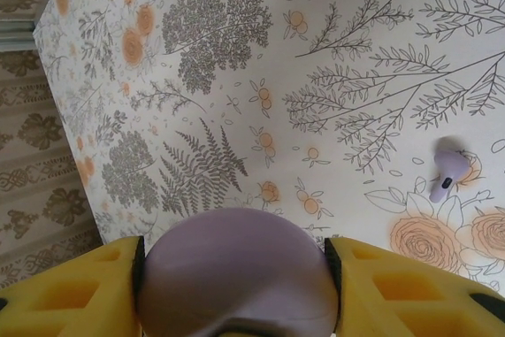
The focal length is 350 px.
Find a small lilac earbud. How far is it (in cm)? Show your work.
Location: (453, 164)
Opposite edges: (448, 193), (453, 151)
Apparent size = sqrt((453 - 448)^2 + (193 - 151)^2) = 42 px
Actual size: about 2.3 cm
Depth = focal length * actual size / apparent size = 350 * 2.3 / 42 = 19.2 cm
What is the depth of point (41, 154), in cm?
60.9
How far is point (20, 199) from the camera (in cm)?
56.9
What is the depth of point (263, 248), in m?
0.078
